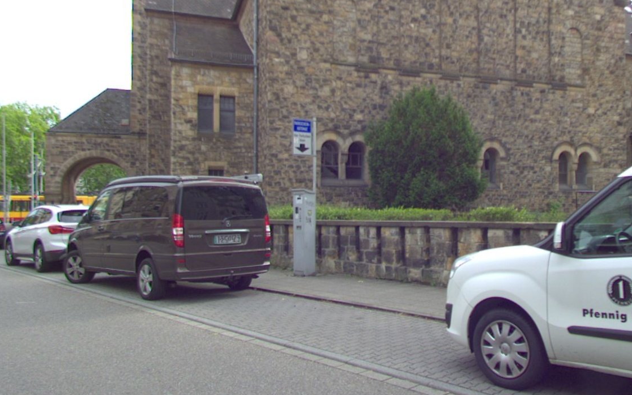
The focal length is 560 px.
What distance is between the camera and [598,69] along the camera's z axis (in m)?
24.0

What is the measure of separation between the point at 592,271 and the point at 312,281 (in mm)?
7449

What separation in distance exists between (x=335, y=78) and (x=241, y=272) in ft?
42.1

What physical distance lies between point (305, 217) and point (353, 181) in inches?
393

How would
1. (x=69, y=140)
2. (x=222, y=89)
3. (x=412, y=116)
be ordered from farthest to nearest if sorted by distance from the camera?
(x=69, y=140) > (x=222, y=89) > (x=412, y=116)

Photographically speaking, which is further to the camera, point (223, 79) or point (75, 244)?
point (223, 79)

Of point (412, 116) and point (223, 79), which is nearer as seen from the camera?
point (412, 116)

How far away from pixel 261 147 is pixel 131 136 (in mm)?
24615

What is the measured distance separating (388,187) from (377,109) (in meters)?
3.54

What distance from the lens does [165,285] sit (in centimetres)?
920

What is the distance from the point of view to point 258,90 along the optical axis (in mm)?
22218

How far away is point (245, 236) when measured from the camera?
31.0ft

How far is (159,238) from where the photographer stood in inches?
349

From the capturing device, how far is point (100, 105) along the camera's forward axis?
44906 mm

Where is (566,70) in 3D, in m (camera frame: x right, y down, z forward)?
(10.88, -5.39, 23.58)

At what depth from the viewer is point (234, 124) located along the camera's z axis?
26159mm

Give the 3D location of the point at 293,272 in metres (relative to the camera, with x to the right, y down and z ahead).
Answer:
(-0.49, 1.61, 12.52)

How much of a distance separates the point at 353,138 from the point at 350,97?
4.91 ft

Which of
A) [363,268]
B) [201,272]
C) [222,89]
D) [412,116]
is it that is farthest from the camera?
[222,89]

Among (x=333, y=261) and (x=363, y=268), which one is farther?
(x=333, y=261)

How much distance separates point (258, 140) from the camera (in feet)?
72.7

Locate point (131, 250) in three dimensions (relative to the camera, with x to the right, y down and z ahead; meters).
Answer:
(-3.05, 0.86, 9.87)

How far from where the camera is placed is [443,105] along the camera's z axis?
19.4 metres
